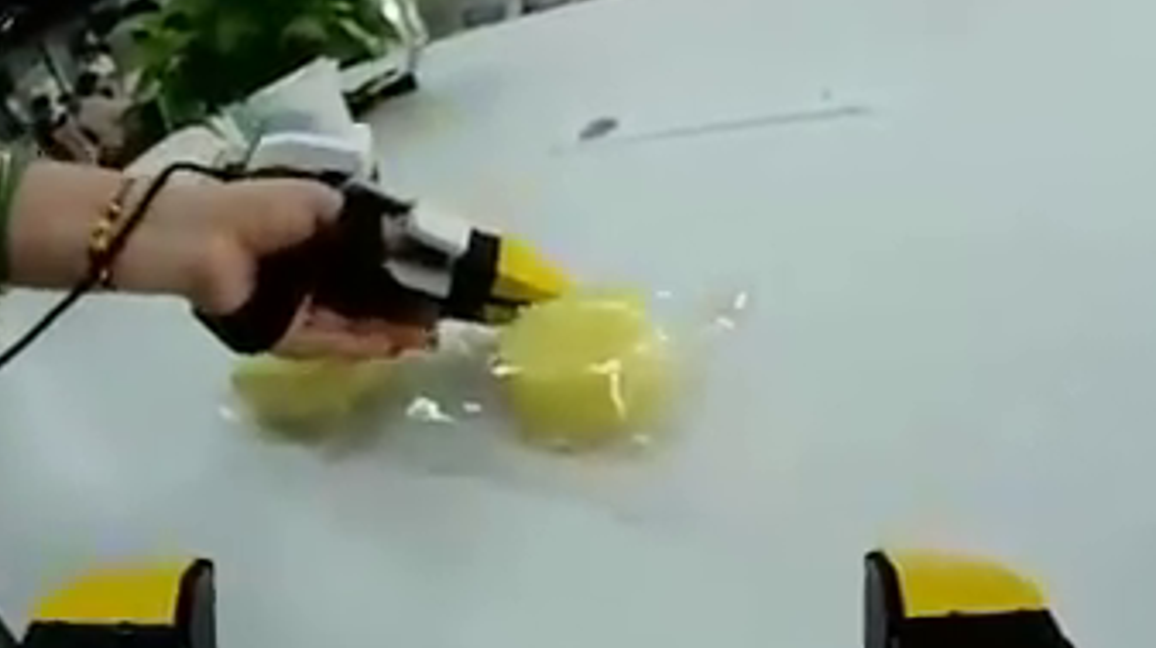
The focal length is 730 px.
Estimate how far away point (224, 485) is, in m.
0.40
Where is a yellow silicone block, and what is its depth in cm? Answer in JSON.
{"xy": [584, 361], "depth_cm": 32.0}
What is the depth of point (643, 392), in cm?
32.9
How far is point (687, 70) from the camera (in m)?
0.72
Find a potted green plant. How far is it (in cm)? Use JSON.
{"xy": [296, 1], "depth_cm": 82.0}
